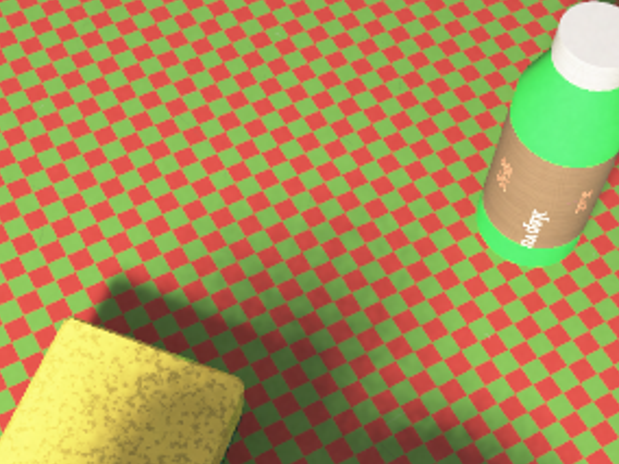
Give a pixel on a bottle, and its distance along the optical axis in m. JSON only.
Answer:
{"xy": [561, 136], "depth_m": 0.478}

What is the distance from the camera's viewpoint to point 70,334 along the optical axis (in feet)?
1.601

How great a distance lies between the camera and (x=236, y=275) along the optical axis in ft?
1.776

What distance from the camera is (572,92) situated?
467 mm

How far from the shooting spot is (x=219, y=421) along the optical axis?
0.475 m

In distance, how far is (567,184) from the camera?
1.639 feet

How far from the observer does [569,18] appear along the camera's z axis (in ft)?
1.514
